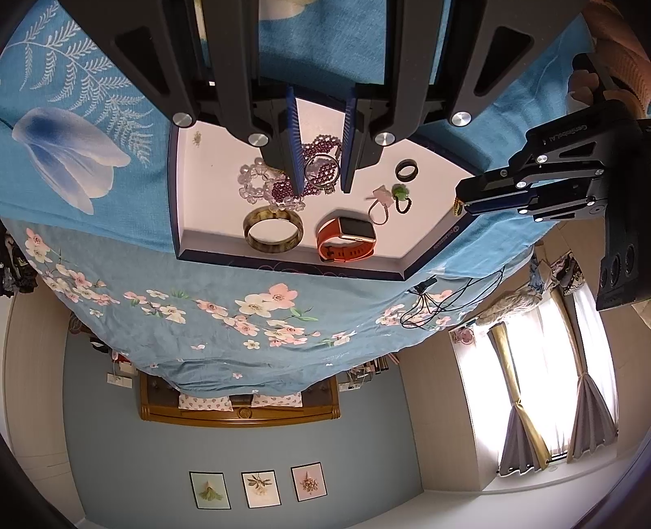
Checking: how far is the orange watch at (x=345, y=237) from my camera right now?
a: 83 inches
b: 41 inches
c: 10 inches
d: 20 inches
c: 10 inches

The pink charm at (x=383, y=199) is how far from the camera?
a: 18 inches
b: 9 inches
b: 9 inches

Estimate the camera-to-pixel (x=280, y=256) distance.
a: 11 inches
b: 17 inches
a: 11 inches

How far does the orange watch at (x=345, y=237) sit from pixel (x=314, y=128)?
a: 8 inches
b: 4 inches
b: 4 inches

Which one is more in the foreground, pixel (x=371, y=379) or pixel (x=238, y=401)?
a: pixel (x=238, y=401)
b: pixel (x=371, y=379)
a: pixel (x=238, y=401)

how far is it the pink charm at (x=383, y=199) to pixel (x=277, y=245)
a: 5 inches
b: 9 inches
a: 5 inches

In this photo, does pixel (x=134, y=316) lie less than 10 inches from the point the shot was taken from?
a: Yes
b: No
b: No

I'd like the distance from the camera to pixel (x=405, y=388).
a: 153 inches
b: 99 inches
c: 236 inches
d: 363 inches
b: 99 inches

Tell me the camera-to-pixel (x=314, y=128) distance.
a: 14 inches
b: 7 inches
b: 7 inches

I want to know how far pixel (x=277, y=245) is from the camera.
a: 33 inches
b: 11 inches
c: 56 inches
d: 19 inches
b: 11 inches

